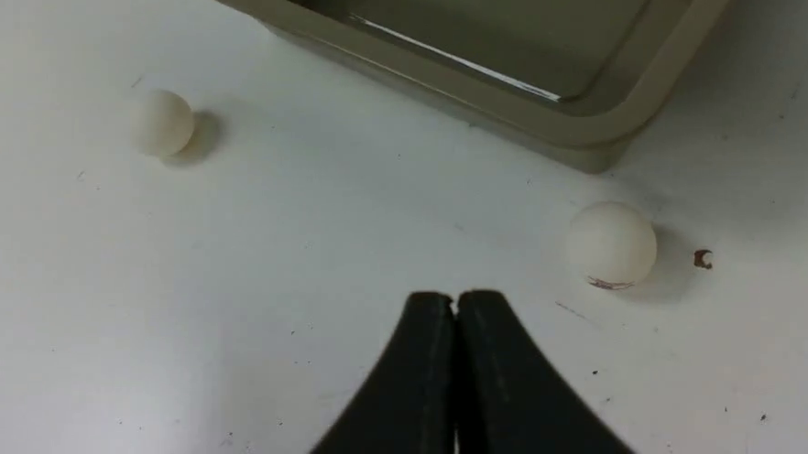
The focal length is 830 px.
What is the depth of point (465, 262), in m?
0.42
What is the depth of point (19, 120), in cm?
55.5
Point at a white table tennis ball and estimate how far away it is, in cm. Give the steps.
Location: (610, 240)
Edges: (568, 245), (656, 245)
Size in the image = 656 − 568 = 88 px
Actual size ≈ 3.9 cm
Distance from the camera = focal length × actual size / size in the image = 830 × 3.9 / 88 = 36.8 cm
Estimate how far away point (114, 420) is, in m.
0.42
